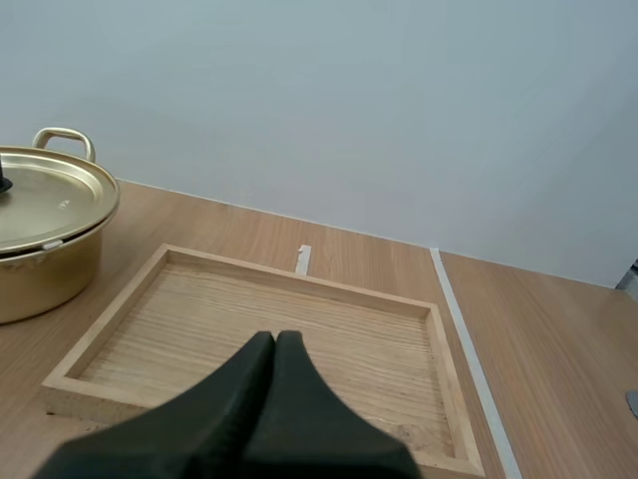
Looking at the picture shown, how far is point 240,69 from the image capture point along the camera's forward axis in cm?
41.3

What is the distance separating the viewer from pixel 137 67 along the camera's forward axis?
0.42m

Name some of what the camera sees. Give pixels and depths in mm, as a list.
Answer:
- wooden tray (110,328): 268 mm

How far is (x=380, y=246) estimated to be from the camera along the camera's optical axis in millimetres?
484

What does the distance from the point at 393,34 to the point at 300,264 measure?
0.25 metres

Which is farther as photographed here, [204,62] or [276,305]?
[204,62]

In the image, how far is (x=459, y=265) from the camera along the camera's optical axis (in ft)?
1.59

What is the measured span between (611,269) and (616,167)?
5.87 inches

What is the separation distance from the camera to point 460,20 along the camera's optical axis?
1.234 feet

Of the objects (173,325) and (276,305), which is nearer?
(173,325)

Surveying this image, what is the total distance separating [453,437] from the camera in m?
0.26

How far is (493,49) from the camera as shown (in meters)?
0.39

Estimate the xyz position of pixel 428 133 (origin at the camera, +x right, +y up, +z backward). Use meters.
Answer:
(0.120, 0.124, -0.434)

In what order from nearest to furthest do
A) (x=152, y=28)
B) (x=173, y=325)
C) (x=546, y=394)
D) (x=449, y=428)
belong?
(x=449, y=428), (x=173, y=325), (x=546, y=394), (x=152, y=28)

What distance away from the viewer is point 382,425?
0.26 meters

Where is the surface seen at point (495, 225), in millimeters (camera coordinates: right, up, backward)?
(220, 23, -486)

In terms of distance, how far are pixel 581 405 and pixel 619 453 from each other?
0.131 ft

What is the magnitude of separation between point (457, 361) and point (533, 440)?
0.257ft
